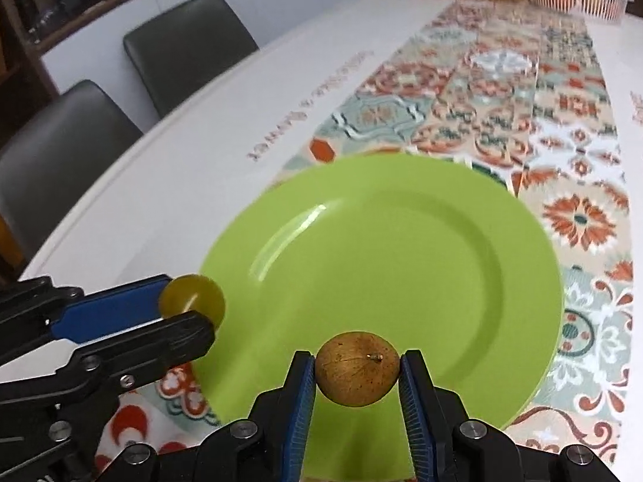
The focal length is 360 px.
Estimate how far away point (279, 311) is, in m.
0.216
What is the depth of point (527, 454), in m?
0.070
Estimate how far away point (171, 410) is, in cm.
19.1
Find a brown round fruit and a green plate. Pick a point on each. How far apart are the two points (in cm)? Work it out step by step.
Brown round fruit: at (356, 366), depth ≈ 11.1 cm
Green plate: at (418, 252), depth ≈ 22.3 cm
Offset across the image ≈ 5.5 cm
Depth offset = 22.3 − 11.1 = 11.2 cm
Total distance = √(offset across the image² + depth offset²) = √(5.5² + 11.2²) = 12.5 cm
